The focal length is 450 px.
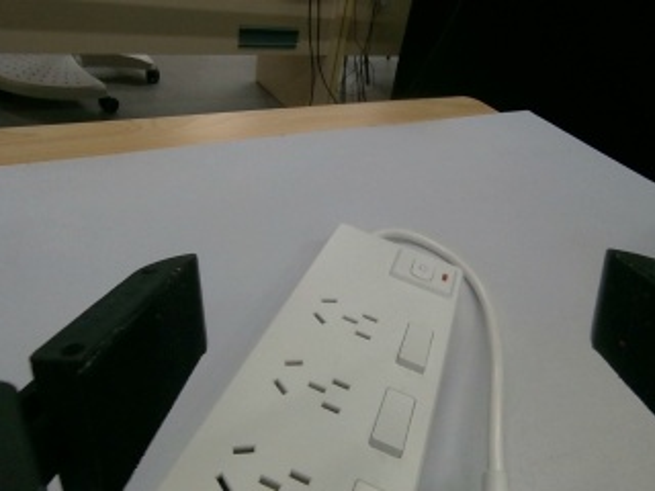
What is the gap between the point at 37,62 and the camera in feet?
4.973

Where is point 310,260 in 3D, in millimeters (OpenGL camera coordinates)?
(-11, -10, -292)

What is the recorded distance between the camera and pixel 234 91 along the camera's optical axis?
1864 millimetres

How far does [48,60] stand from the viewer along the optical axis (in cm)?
153.6

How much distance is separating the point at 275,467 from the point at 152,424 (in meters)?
0.100

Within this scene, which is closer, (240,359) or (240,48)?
(240,359)

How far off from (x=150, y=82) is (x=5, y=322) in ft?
5.873

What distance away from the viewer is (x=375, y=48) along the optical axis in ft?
5.103

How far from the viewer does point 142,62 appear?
174.3 cm

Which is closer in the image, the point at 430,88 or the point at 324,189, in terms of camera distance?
the point at 324,189

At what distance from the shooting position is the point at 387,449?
17.5cm

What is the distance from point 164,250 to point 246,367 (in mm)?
115

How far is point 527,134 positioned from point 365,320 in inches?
17.08

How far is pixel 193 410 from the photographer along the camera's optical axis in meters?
0.201

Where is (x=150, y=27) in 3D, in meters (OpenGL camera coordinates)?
(-0.475, 0.587, -1.219)

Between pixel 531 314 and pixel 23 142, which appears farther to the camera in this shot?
pixel 23 142

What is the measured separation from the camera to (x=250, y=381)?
0.621ft

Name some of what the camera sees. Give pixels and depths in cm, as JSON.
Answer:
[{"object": "power strip", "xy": [328, 399], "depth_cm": 18.8}]
